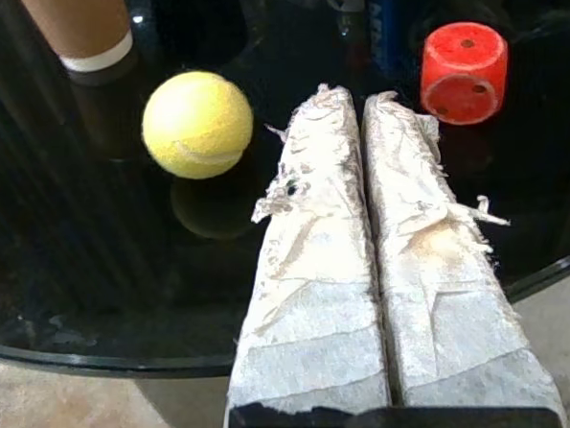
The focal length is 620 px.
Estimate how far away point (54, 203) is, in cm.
39.2
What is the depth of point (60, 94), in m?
0.466
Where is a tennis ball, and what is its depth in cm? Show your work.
Location: (197, 110)
Opposite edges: (168, 171), (224, 79)
Apparent size = √((224 - 168)² + (171 - 79)²) = 108 px
Real size ≈ 6.4 cm
Distance from the camera = focal length · real size / apparent size = 620 · 6.4 / 108 = 36.7 cm
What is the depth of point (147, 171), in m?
0.402
